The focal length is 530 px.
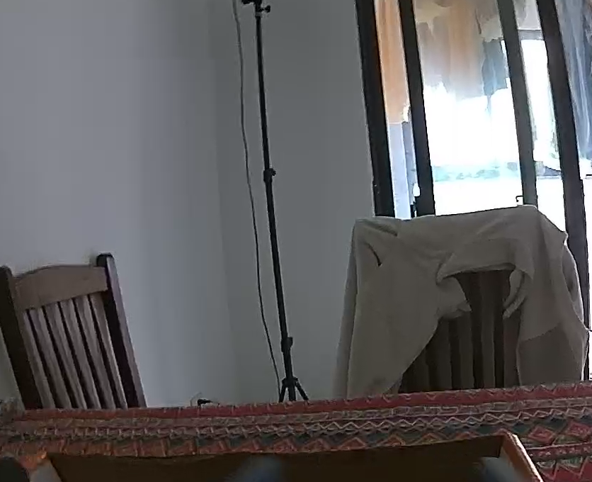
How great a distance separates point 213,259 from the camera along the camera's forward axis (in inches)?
75.94

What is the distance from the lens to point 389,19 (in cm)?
204.0

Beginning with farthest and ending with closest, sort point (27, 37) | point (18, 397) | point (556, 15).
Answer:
point (556, 15), point (27, 37), point (18, 397)

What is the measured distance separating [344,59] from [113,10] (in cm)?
94.1

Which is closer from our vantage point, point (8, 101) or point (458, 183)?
point (8, 101)

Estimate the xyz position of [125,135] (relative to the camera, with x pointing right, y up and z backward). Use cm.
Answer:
(-48.2, 31.0, -142.0)

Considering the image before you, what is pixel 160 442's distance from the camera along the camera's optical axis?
53.4 centimetres

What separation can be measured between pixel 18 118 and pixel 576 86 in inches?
89.08

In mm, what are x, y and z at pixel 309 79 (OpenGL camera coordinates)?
(37, 628, -1978)

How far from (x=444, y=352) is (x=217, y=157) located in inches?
48.80

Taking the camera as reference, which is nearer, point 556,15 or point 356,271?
point 356,271

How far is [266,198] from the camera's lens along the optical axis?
1.79 meters

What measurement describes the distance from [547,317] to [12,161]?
1158mm

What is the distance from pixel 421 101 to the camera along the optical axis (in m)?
1.95

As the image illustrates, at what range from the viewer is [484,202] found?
6.492ft

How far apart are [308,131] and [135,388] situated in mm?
1167

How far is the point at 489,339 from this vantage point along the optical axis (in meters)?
1.08

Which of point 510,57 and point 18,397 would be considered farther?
point 510,57

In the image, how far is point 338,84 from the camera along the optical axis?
77.92 inches

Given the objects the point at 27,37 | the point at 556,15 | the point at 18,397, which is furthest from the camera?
the point at 556,15

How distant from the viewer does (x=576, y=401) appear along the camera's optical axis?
1.606 ft

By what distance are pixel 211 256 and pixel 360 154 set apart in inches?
26.23

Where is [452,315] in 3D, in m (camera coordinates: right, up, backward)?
(0.338, -0.159, -1.102)
